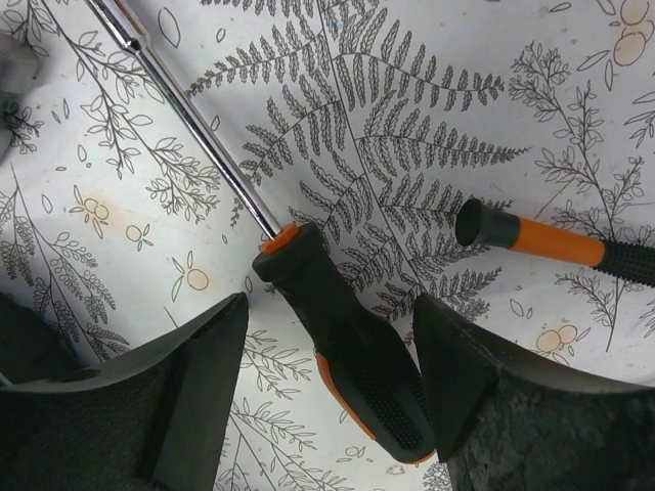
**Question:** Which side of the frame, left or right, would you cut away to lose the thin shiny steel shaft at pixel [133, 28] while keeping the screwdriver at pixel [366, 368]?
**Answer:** left

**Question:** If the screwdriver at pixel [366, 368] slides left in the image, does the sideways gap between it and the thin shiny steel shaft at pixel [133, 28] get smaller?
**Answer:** yes

